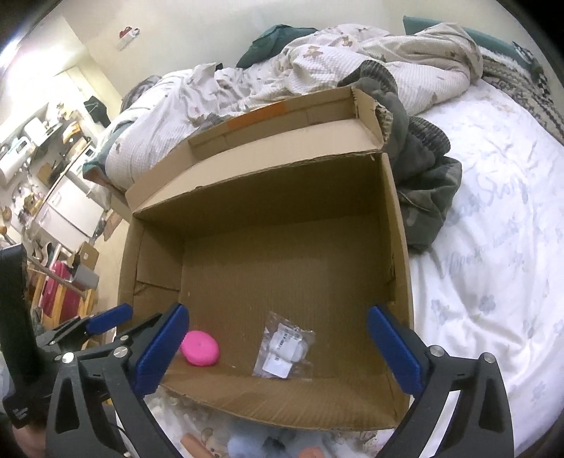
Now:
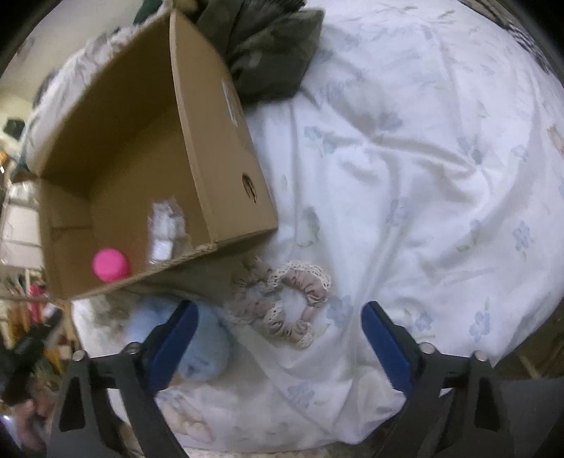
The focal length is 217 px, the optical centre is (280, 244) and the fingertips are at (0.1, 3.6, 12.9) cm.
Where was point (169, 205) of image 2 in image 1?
[298, 331]
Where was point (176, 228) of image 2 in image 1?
[301, 355]
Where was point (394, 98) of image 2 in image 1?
[495, 281]
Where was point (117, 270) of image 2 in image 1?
[209, 358]
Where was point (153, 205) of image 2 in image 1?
[274, 318]
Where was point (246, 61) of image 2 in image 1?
[404, 214]
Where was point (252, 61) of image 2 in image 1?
[409, 218]
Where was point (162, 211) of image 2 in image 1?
[290, 334]
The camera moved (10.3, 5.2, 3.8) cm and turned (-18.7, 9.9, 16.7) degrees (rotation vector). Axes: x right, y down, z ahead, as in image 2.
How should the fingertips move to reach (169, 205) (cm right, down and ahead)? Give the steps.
Same point in image 1: (298, 331)
Lens distortion: too large to triangulate
Estimated depth ~ 18.8 cm
Right of the camera ~ -10.8 cm
Down from the camera ~ -3.8 cm
From the fingertips = (right, down, depth) - fingertips = (-10.8, -3.8, 18.8) - (0.1, 3.6, 12.9) = (-10.9, -7.4, 5.9) cm
Between the fingers? no
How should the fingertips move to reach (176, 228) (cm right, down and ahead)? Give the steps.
Same point in image 1: (301, 355)
Lens distortion: too large to triangulate
Estimated depth ~ 18.4 cm
Right of the camera ~ -9.6 cm
Down from the camera ~ -1.5 cm
From the fingertips = (right, down, depth) - fingertips = (-9.6, -1.5, 18.4) - (0.1, 3.6, 12.9) = (-9.7, -5.1, 5.5) cm
Between the fingers? no
